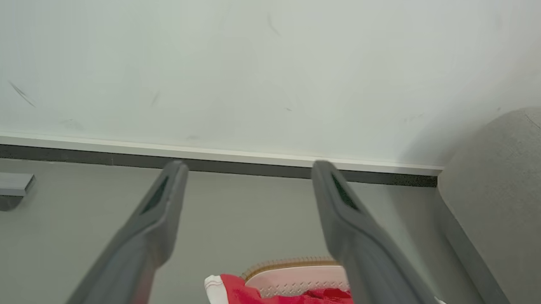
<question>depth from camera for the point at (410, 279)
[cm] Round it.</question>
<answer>7 cm</answer>
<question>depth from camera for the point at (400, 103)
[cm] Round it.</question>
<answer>70 cm</answer>
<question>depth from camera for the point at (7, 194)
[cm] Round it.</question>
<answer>52 cm</answer>
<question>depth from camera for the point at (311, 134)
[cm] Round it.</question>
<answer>73 cm</answer>
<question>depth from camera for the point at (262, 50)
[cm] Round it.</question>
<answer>58 cm</answer>
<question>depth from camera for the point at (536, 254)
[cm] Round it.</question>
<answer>49 cm</answer>
